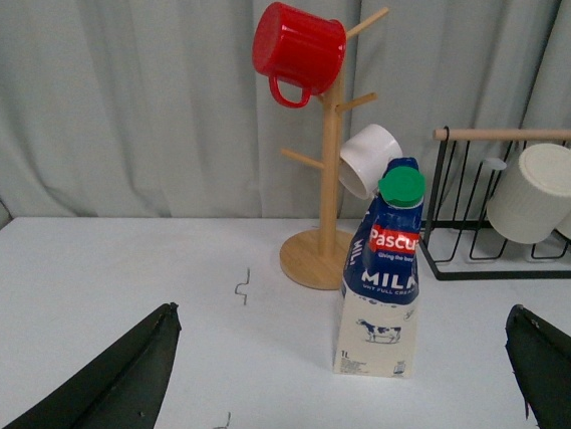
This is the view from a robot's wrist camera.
Tell me the distance from the viewpoint to the spot at pixel (159,320). [metres] Return JSON. -> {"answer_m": 0.090}
What depth would a depth sensor at the camera report for the spot at pixel (422,191)? [metres] Return JSON. -> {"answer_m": 0.289}
Does the camera see the spot at pixel (243,132) from a shorter distance than the spot at pixel (195,395)? Return JSON. -> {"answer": false}
